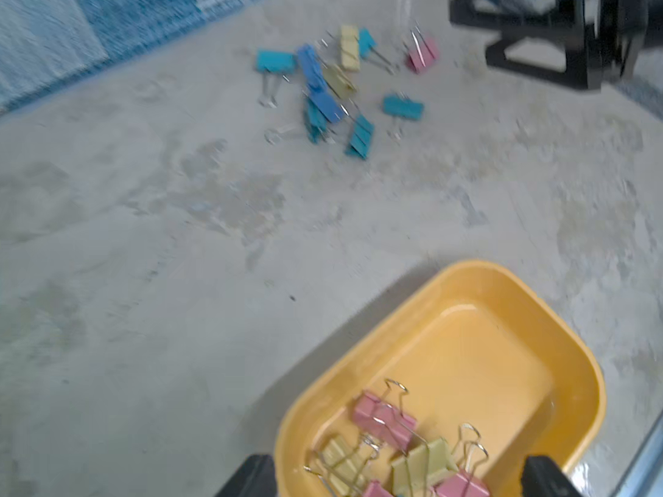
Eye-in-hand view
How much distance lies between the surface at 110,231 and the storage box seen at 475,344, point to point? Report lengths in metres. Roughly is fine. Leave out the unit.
0.37
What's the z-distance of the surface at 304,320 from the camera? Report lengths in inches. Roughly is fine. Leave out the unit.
15
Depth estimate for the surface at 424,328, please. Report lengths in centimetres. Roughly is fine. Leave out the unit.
37
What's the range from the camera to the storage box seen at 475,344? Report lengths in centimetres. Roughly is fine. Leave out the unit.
36
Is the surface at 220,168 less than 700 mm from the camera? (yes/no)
Yes
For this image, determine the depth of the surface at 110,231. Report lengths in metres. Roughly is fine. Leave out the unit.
0.45
